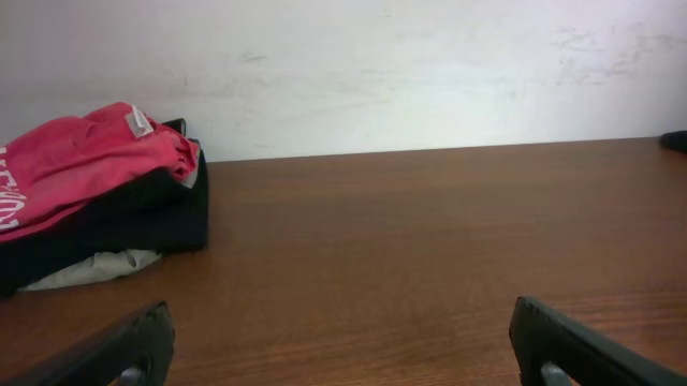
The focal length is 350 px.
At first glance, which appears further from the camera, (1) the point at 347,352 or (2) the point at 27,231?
(2) the point at 27,231

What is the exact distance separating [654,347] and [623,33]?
57.0cm

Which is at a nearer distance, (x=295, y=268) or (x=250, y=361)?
(x=250, y=361)

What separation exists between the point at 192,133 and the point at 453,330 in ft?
1.647

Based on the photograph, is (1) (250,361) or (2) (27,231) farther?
(2) (27,231)

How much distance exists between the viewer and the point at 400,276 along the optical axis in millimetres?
358

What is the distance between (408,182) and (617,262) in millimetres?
274

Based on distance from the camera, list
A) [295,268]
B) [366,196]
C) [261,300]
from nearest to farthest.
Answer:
[261,300] < [295,268] < [366,196]

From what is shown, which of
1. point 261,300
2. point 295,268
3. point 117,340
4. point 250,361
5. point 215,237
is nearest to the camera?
point 117,340

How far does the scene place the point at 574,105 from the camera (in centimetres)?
65.8

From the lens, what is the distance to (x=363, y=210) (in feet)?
1.533

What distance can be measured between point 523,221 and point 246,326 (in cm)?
35.4

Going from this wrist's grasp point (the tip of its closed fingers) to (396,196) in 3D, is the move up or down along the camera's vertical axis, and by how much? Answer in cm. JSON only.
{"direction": "up", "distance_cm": 3.0}

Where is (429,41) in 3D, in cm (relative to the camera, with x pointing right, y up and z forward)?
(13.9, 24.9, 56.5)

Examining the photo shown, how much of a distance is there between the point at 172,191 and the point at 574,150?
0.686m

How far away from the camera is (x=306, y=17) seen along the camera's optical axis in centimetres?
52.3

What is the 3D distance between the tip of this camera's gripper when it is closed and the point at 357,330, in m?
0.219

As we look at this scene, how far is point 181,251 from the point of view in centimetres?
39.1

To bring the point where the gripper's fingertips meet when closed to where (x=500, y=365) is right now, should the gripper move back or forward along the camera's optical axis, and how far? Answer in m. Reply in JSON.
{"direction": "forward", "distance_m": 0.174}

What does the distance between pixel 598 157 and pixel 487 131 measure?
0.655ft

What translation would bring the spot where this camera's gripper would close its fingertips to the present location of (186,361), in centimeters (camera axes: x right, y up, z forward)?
(-12.3, -9.8, 17.6)

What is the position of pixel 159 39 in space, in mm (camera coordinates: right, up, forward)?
(-273, 229, 509)

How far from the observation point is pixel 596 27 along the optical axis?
0.593 m

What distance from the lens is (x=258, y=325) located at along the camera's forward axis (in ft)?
0.990

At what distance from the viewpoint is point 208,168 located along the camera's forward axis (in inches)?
23.02

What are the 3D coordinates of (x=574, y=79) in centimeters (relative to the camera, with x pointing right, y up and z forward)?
(42.2, 21.0, 63.3)

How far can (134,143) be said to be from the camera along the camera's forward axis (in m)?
0.432
